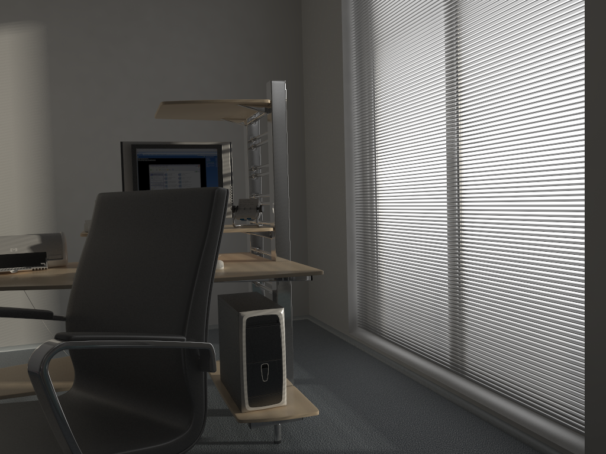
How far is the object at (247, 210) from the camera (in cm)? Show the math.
Edges: (232, 211), (262, 211)
Real span ≈ 14.2 cm
Span in the image = 262 - 232 = 30 px
Focal length ≈ 520 px
Distance from the camera = focal length · real span / span in the image = 520 · 14.2 / 30 = 246.1 cm
